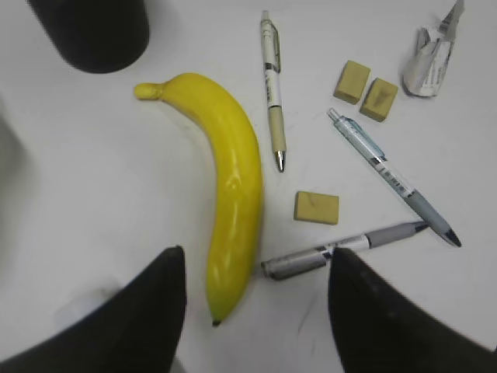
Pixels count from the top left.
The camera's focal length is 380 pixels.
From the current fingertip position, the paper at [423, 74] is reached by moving 15.4 cm to the right, 3.4 cm up and 25.9 cm forward.
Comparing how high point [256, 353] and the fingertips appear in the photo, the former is lower.
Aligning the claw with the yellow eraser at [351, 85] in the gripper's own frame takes 8.3 cm to the right and 2.8 cm up.
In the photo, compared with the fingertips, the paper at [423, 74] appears higher.
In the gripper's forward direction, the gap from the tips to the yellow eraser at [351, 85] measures 23.1 cm.
